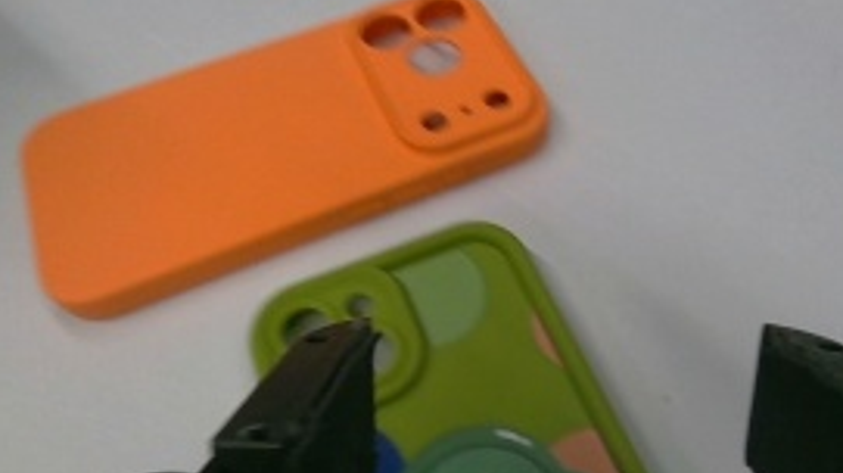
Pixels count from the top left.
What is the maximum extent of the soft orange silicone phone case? 0.151 m.
